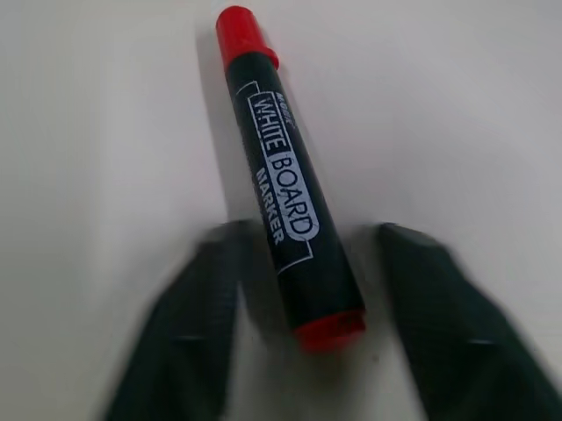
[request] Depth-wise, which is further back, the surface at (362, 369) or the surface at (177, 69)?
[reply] Of the pair the surface at (362, 369) and the surface at (177, 69), the one farther out is the surface at (177, 69).
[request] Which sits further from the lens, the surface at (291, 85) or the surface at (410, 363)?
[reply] Of the surface at (410, 363) and the surface at (291, 85), the one with the larger depth is the surface at (291, 85).
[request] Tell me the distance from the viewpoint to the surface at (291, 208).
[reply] The range from the camera to the surface at (291, 208) is 89 millimetres.
